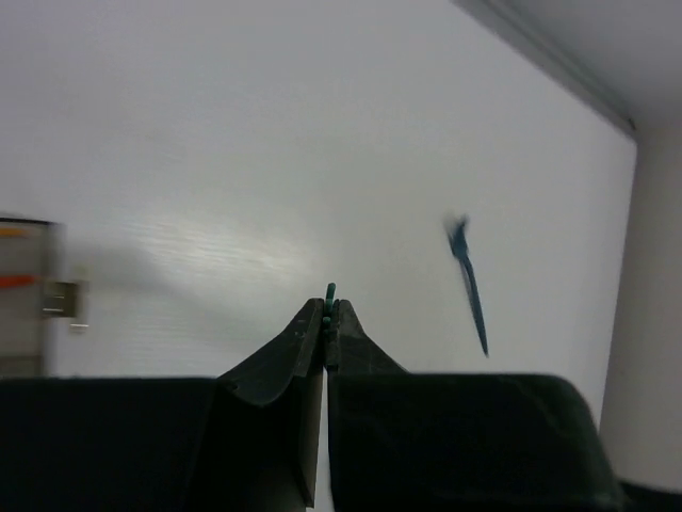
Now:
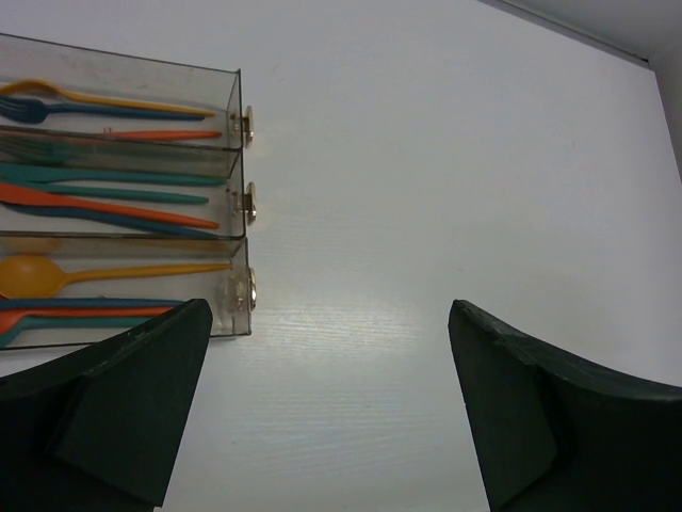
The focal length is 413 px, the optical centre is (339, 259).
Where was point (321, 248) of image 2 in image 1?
hidden
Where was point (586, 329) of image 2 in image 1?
hidden
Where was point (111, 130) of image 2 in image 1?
out of view
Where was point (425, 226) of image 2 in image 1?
hidden
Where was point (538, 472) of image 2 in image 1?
on the gripper
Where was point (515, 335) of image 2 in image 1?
on the gripper
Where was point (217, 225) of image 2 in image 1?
hidden
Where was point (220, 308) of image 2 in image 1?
out of view
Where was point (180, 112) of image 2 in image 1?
out of view
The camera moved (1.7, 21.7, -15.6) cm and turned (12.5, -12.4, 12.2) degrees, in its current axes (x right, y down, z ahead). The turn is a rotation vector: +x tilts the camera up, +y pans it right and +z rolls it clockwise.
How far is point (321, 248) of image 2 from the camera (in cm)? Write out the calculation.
Same point in image 1: hidden, so can't triangulate
Estimated depth ≈ 42.6 cm
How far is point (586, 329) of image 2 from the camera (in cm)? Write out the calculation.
Same point in image 1: hidden, so can't triangulate
Estimated depth ≈ 53.9 cm
